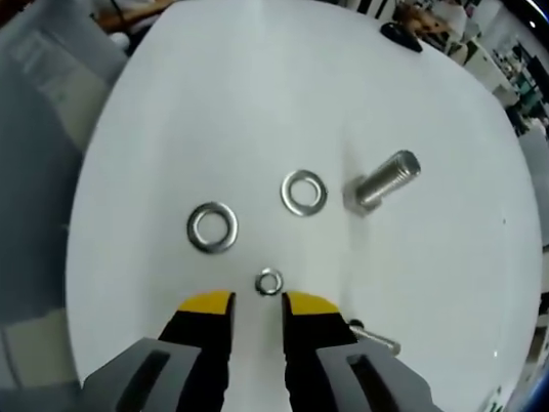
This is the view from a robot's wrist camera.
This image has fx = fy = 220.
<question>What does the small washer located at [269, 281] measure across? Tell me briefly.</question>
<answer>Best guess: 19 mm.</answer>
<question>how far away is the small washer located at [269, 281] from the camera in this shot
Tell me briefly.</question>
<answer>Maybe 138 mm.</answer>
